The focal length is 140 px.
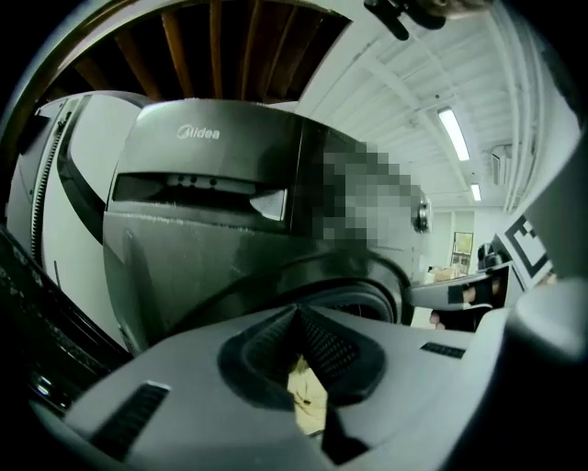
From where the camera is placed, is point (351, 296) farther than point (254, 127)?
Yes

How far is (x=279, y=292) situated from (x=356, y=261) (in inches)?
3.86

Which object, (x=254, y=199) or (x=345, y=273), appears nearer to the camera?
(x=254, y=199)

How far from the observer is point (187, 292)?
9.6cm

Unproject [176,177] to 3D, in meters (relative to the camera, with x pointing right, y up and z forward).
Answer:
(-0.100, 0.051, 0.091)

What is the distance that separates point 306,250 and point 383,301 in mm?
176

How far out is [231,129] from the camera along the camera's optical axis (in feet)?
0.329

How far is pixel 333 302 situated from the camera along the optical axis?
0.152 m

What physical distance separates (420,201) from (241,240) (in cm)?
31.5

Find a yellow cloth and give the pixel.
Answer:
(307, 399)

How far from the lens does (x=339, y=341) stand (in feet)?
0.199

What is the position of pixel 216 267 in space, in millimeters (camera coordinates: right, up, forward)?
(-63, -25, 102)

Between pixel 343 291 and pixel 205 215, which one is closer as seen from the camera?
pixel 205 215

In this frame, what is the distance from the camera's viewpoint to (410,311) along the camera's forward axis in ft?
0.785

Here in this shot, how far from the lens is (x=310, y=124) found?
0.126 m

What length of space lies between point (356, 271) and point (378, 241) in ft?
0.164

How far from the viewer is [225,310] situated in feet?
0.352

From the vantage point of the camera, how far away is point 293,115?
0.119 m
